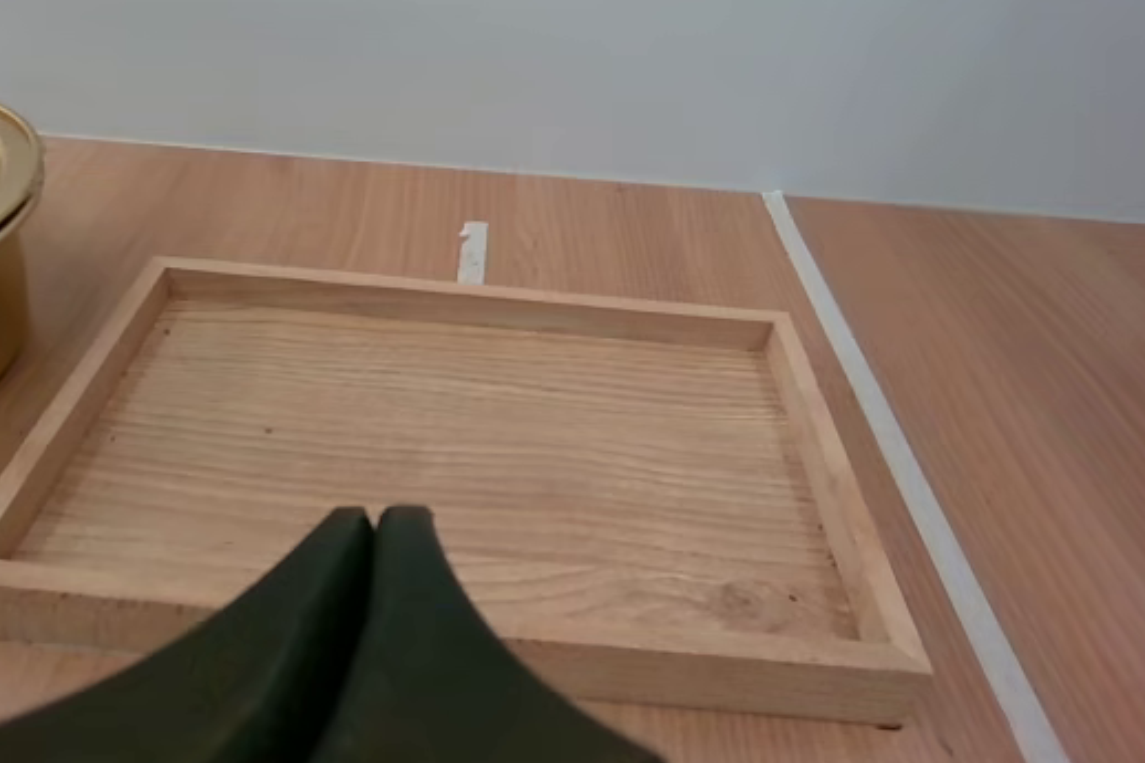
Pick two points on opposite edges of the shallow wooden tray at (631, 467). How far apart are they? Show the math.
Real size ≈ 25.9 cm
Opposite edges: (24, 445), (871, 522)
Size in the image = √((871 − 24)² + (522 − 445)²) = 850 px
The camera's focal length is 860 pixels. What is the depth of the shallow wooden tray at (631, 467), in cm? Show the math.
Distance = focal length × real size / size in the image = 860 × 25.9 / 850 = 26.2 cm
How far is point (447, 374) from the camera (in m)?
0.32
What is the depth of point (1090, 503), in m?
0.30
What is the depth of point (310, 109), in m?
0.47
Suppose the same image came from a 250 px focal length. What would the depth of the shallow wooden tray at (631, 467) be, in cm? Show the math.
Distance = focal length × real size / size in the image = 250 × 25.9 / 850 = 7.6 cm
